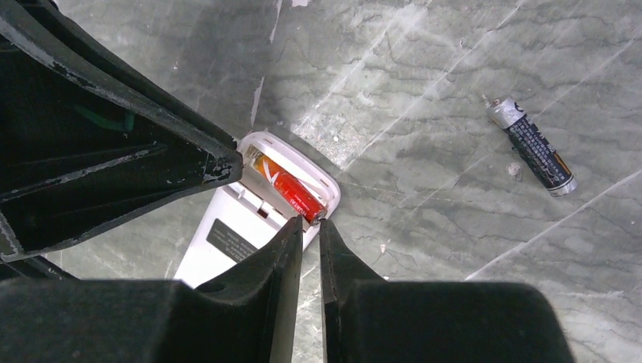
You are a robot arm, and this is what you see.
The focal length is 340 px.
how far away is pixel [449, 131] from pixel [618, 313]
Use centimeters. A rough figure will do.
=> about 10 cm
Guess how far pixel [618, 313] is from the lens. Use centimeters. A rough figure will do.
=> about 14 cm
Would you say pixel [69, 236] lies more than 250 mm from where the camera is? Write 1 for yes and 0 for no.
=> 0
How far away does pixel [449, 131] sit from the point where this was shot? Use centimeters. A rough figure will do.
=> about 14 cm
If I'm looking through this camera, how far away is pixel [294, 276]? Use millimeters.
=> about 108 mm
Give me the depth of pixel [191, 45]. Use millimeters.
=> about 167 mm
